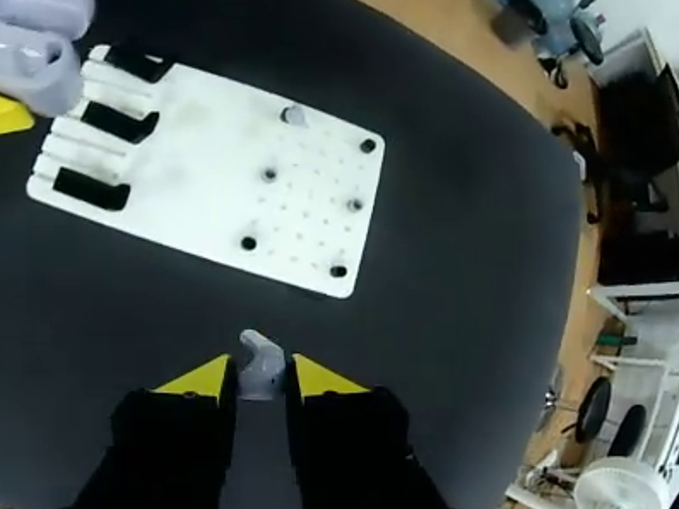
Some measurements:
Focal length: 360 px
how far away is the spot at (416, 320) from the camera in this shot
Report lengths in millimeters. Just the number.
350
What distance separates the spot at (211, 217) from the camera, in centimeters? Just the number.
27.5
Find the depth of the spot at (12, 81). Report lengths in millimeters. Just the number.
66
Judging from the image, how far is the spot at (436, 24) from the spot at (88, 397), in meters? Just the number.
1.844
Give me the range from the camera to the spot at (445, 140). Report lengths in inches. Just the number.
15.1
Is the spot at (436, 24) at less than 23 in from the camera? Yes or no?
no
